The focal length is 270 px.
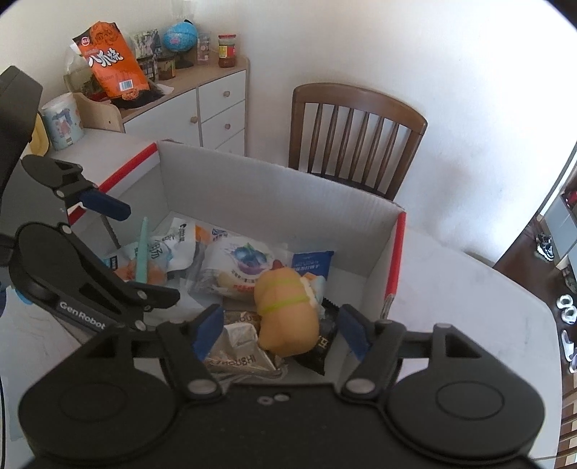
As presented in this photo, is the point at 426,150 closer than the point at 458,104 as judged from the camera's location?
No

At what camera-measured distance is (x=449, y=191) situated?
87.8 centimetres

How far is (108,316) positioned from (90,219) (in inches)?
6.13

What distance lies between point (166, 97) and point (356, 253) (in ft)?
2.10

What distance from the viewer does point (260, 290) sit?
20.9cm

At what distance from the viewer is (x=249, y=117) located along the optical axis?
1033 millimetres

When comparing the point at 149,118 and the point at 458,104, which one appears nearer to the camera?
the point at 149,118

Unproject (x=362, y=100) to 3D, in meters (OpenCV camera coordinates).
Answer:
(0.258, -0.472, 0.748)

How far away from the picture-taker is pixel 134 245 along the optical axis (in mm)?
249

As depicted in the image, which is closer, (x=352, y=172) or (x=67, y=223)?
(x=67, y=223)

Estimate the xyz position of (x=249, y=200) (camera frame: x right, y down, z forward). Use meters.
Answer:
(-0.035, -0.049, 0.279)

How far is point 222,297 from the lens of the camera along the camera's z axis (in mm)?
245

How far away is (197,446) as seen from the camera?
3.7 cm

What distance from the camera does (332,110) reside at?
0.82 meters

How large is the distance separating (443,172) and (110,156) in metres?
1.03

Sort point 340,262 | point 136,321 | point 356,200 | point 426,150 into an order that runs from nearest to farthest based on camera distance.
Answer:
point 136,321 < point 356,200 < point 340,262 < point 426,150

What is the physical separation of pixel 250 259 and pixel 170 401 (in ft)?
0.66

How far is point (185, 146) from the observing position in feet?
0.85

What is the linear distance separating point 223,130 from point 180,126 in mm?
243

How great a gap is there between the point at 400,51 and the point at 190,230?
84.2cm

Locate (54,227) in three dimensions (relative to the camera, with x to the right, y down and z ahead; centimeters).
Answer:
(-13.0, -1.1, 11.2)

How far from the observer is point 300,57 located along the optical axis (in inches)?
30.30

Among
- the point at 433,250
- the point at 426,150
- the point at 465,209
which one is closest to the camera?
the point at 433,250
